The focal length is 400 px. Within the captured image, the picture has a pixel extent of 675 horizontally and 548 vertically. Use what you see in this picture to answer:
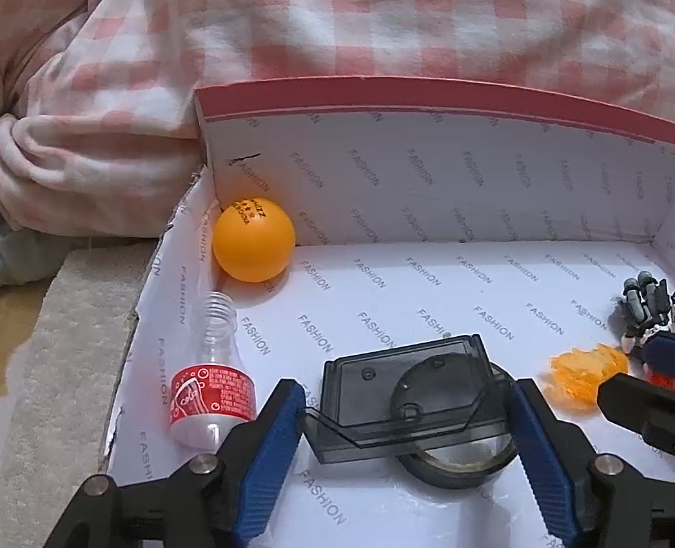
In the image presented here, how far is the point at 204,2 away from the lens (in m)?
0.140

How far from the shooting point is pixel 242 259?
173 mm

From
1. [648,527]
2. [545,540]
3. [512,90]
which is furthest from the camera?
[512,90]

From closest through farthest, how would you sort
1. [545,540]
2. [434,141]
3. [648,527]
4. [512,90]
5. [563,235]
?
[648,527] → [545,540] → [512,90] → [434,141] → [563,235]

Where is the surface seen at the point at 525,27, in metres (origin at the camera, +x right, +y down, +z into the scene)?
(0.084, -0.120, 0.146)

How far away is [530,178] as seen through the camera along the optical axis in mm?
181

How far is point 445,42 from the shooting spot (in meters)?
0.150

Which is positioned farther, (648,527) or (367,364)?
(367,364)

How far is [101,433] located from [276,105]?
15.7cm

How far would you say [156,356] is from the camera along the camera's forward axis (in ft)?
0.404

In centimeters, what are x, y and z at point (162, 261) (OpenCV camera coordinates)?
(-6.4, -0.5, 13.3)

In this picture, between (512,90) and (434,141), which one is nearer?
(512,90)

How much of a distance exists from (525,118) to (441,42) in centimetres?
5.2

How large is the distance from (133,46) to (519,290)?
0.236 metres

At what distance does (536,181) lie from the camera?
18.2 cm

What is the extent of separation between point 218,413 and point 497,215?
0.167m

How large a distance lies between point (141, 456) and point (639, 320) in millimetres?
206

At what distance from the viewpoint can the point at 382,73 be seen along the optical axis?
0.501 feet

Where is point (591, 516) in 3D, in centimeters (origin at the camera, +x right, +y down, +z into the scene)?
(4.6, 4.7, 5.3)

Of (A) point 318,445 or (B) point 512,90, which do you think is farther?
(B) point 512,90

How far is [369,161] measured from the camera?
0.582 ft

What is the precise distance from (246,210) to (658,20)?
27.0 cm

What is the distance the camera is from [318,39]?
0.485 feet
